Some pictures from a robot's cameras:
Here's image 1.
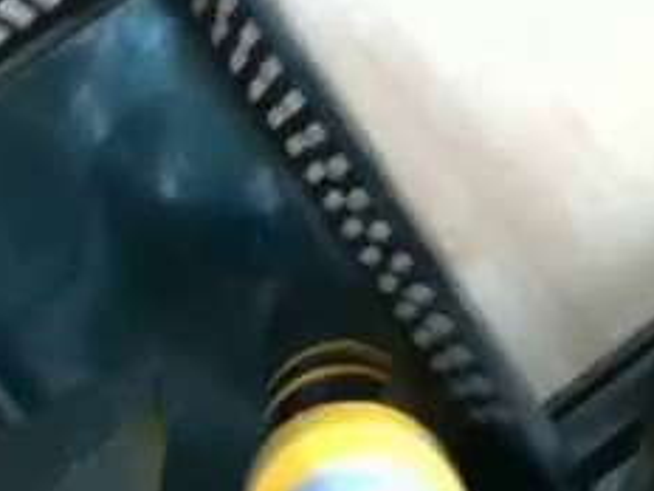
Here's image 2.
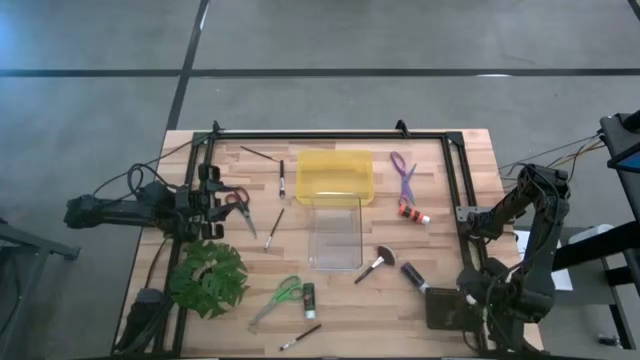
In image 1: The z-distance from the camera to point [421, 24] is 8 inches.
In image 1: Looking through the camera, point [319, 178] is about 8 inches away.
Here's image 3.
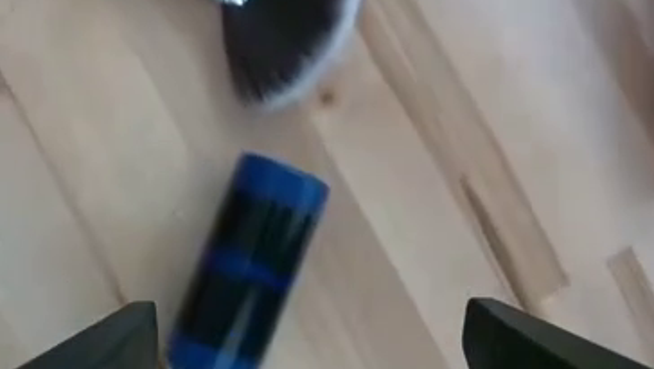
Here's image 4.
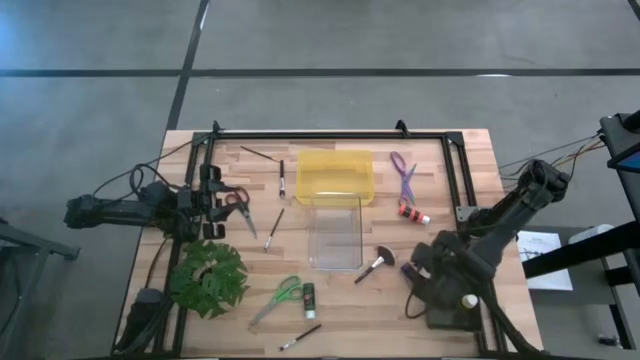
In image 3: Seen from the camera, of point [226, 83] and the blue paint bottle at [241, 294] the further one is point [226, 83].
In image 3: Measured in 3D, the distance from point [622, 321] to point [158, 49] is 8 inches.
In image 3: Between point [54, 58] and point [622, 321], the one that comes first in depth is point [54, 58].
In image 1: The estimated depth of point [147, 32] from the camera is 8 inches.
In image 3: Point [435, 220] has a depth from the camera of 9 inches.
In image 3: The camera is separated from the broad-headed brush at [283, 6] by 8 inches.
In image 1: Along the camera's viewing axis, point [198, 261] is 8 inches out.
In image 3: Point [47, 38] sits 8 inches from the camera.
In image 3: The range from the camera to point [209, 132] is 9 inches.
